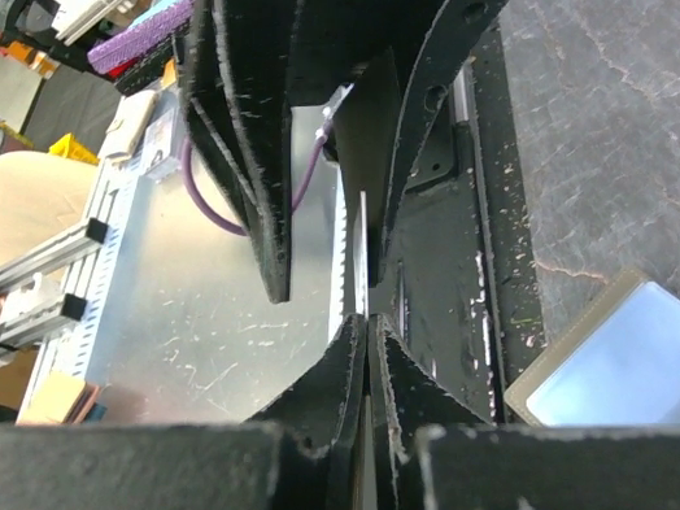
* **depth at the surface at (643, 203) (inches):** 12.7
* **the surface at (443, 328) depth (from camera) (inches):** 14.6
* **the surface at (85, 9) depth (from camera) (inches):** 47.2
